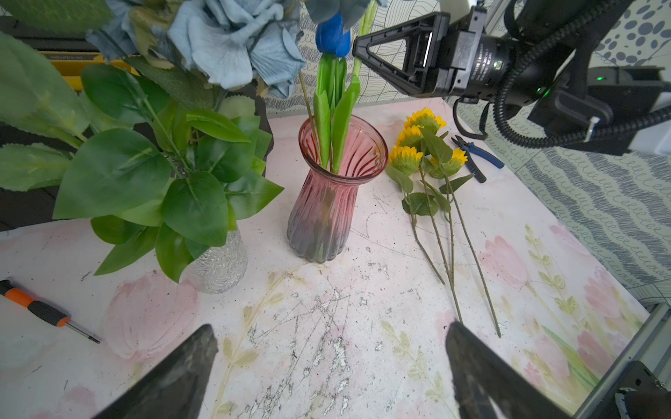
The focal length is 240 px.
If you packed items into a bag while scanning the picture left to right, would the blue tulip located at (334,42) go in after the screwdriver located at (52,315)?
yes
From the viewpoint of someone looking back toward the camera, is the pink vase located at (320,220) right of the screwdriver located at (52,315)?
no
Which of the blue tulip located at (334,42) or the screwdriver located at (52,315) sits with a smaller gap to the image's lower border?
the screwdriver
